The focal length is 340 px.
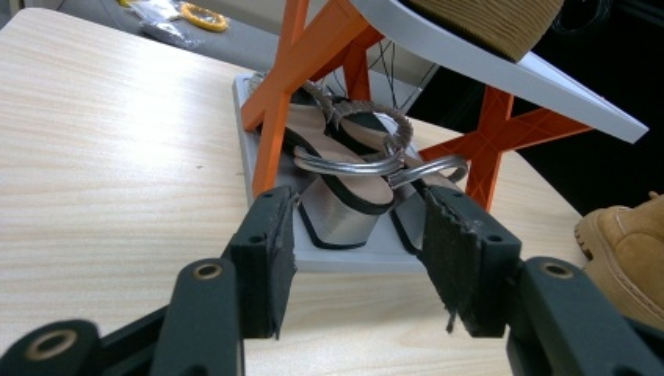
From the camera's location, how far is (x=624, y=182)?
1085 millimetres

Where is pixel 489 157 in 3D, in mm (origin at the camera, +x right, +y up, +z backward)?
(166, 33, -356)

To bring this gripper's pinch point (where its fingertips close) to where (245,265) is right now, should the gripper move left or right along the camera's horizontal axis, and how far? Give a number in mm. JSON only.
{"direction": "left", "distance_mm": 28}

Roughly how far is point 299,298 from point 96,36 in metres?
0.328

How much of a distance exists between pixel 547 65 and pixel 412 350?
0.277 meters

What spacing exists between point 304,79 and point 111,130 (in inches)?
6.17

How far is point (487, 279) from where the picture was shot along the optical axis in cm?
7.2

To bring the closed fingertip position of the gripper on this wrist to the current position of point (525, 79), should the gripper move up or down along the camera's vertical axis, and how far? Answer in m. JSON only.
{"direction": "up", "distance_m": 0.062}

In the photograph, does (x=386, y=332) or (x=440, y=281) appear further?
(x=386, y=332)

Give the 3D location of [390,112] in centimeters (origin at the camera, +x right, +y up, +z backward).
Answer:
(7.0, 9.1, -40.2)

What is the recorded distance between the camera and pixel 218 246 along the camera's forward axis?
22.4 cm

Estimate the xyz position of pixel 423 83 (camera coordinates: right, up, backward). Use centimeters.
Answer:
(48.4, 55.4, -179.1)

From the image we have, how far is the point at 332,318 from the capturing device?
0.223 metres

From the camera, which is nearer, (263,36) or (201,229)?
(201,229)

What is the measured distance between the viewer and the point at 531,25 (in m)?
0.147

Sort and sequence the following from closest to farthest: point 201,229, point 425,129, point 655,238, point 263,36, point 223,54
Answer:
1. point 201,229
2. point 655,238
3. point 425,129
4. point 223,54
5. point 263,36

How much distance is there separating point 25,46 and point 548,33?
1.418 metres

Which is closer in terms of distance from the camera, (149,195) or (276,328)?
(276,328)

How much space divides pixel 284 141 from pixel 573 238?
0.474 metres

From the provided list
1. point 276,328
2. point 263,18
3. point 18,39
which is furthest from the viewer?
point 263,18

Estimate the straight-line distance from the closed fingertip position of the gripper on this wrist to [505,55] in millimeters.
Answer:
109

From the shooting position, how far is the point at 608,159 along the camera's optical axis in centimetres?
111.0

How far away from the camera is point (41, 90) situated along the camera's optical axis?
0.831 ft

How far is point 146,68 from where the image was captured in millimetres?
334

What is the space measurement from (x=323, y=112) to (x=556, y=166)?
3.871ft

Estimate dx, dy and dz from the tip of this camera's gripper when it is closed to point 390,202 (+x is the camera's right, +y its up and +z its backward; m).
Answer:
(0.032, -0.003, -0.129)

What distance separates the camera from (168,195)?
0.236 m
